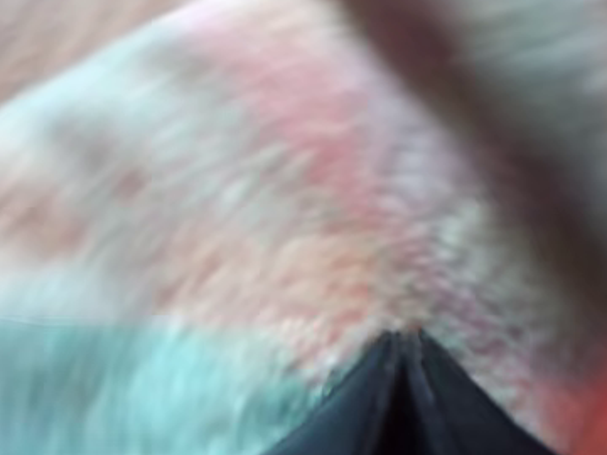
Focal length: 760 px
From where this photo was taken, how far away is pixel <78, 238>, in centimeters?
13.9 centimeters
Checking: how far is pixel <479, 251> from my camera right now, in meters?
0.141 meters
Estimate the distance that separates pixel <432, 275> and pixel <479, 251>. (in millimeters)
10 millimeters
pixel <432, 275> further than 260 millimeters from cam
No
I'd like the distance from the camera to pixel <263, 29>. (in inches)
6.5 inches
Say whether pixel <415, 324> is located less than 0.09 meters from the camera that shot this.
No
